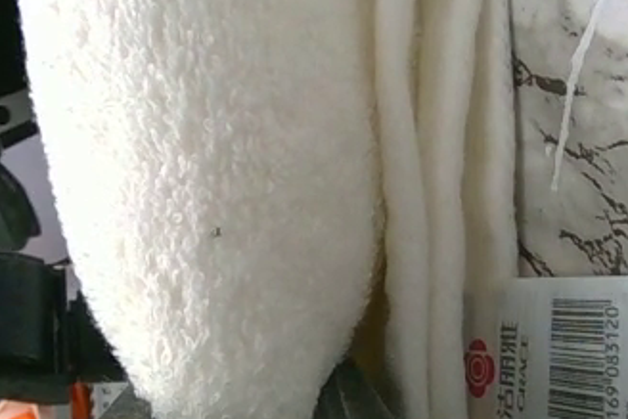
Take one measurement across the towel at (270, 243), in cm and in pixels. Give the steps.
True size: about 7.2 cm
Endpoints: (76, 268), (509, 214)
Size in pixels = sqrt((509 - 76)^2 + (268 - 214)^2) = 436 px
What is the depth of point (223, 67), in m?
0.114
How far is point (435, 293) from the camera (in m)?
0.137
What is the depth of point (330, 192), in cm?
12.3
